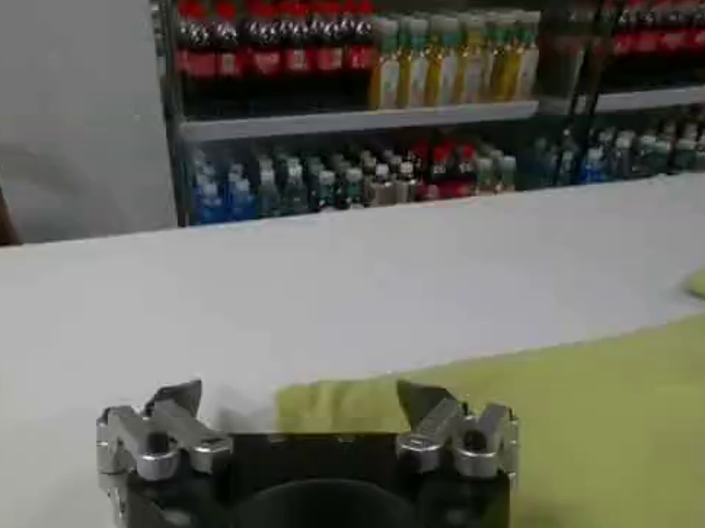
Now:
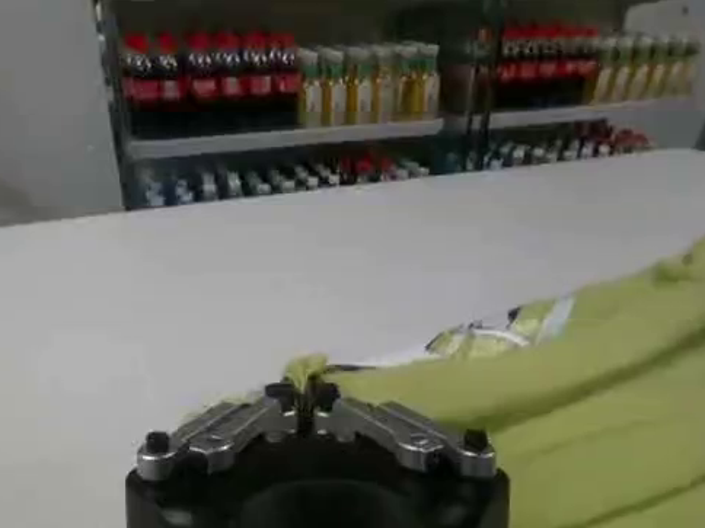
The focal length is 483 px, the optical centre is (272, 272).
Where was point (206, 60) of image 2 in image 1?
[269, 30]
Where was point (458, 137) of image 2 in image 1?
[555, 122]
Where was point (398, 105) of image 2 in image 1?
[486, 84]
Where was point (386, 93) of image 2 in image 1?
[474, 70]
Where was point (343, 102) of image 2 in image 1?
[422, 80]
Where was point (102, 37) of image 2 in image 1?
[156, 6]
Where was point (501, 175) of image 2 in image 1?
[669, 186]
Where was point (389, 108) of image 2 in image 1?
[476, 87]
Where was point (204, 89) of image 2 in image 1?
[266, 63]
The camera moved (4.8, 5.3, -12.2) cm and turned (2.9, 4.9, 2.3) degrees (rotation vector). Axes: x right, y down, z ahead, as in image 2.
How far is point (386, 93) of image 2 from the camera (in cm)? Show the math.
Same point in image 1: (474, 70)
Lens distortion: small
Without the rotation = (474, 70) rotated by (-2.9, -4.9, -2.3) degrees = (416, 97)
Disparity in x = 416 - 386 = 30 px
Pixels from centre = 416 - 272 = 144 px
Depth = (focal length · move right - pixels from centre · move ahead) / disparity = (483 · 4.8 - 144 · (-12.2)) / 30 = (2318.4 - (-1756.8)) / 30 = 4075.2 / 30 = 135.8 cm
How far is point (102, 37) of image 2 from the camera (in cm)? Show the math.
Same point in image 1: (156, 6)
Lens distortion: small
Without the rotation = (156, 6) rotated by (-2.9, -4.9, -2.3) degrees = (105, 36)
Disparity in x = 105 - 102 = 3 px, too small to triangulate
Depth ≈ 100.2 cm
